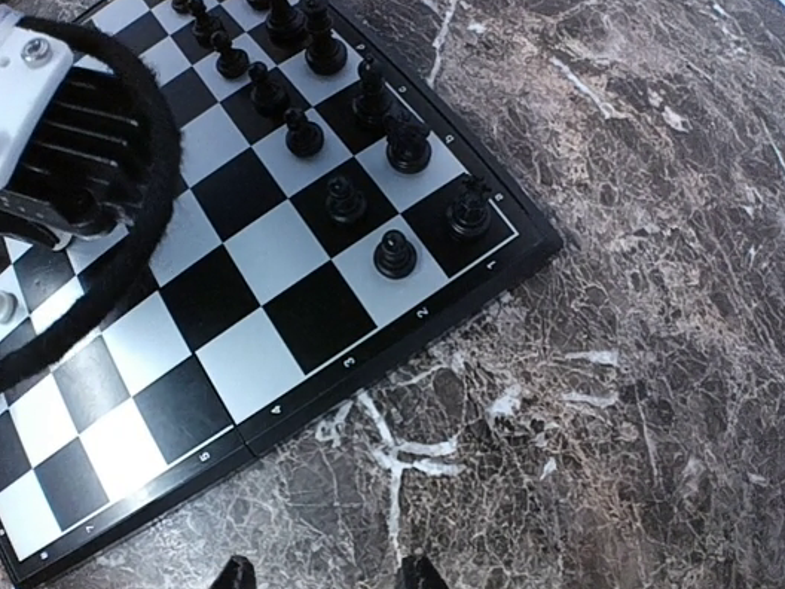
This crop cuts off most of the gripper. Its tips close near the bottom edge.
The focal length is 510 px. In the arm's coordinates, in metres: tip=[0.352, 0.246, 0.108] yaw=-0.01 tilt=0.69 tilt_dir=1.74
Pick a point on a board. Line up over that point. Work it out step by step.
Board: at (260, 316)
Going straight down, the gripper lands at: (364, 512)
Offset right in the picture ≈ -0.037 m
Offset up in the picture ≈ 0.075 m
Picture right, in the arm's axes = (cos(yaw), sin(yaw)) = (cos(-0.01), sin(-0.01)) = (1.000, -0.010)
Picture up, in the arm's axes = (-sin(yaw), cos(yaw)) = (0.010, 1.000)
Move = offset right · picture right + offset up · picture up = -0.037 · (1.000, -0.010) + 0.075 · (0.010, 1.000) = (-0.036, 0.075) m
New position = tip + move = (0.352, 0.246) + (-0.036, 0.075) = (0.316, 0.321) m
Distance to move = √((-0.036)² + 0.075²) = 0.083 m
Lined up already (within 0.02 m)? 0.083 ≥ 0.02, so no
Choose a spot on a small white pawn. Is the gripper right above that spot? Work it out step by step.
Small white pawn: at (0, 305)
Going straight down, the gripper lands at: (364, 512)
Offset right in the picture ≈ -0.166 m
Offset up in the picture ≈ 0.084 m
Picture right, in the arm's axes = (cos(yaw), sin(yaw)) = (cos(-0.01), sin(-0.01)) = (1.000, -0.010)
Picture up, in the arm's axes = (-sin(yaw), cos(yaw)) = (0.010, 1.000)
Move = offset right · picture right + offset up · picture up = -0.166 · (1.000, -0.010) + 0.084 · (0.010, 1.000) = (-0.165, 0.086) m
New position = tip + move = (0.352, 0.246) + (-0.165, 0.086) = (0.187, 0.332) m
Distance to move = √((-0.165)² + 0.086²) = 0.186 m
Lined up (within 0.02 m)? 0.186 ≥ 0.02, so no
